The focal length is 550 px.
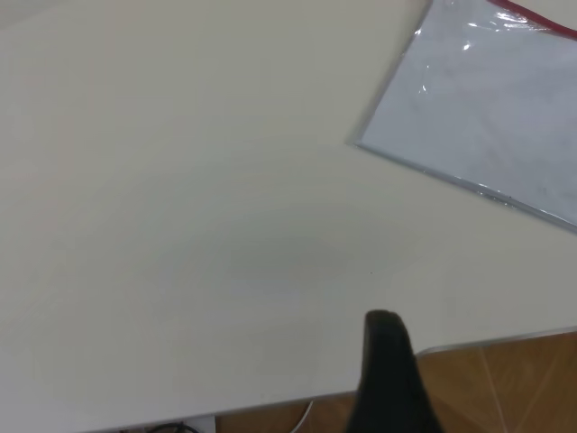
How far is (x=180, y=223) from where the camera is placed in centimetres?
52.1

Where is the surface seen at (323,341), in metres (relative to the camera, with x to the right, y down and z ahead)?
(0.024, 0.101, 0.470)

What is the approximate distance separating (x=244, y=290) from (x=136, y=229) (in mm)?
121

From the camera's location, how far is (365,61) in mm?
599

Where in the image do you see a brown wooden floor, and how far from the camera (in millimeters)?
(505, 388), 1252 millimeters

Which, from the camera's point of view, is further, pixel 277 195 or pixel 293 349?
pixel 277 195

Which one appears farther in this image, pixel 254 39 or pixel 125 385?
pixel 254 39

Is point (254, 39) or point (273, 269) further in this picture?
point (254, 39)

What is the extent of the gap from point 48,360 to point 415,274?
0.323 metres

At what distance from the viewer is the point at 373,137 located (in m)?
0.556

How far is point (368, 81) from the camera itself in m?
0.587

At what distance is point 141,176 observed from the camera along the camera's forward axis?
545mm

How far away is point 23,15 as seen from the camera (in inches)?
25.32

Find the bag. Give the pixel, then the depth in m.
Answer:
[487, 117], 0.555 m

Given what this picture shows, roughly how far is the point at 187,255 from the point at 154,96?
18.8 centimetres

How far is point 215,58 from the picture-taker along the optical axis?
60.7 cm

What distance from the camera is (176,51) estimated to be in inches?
24.07

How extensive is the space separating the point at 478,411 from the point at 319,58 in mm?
945

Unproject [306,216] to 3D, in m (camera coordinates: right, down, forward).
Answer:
(0.011, -0.007, 0.522)
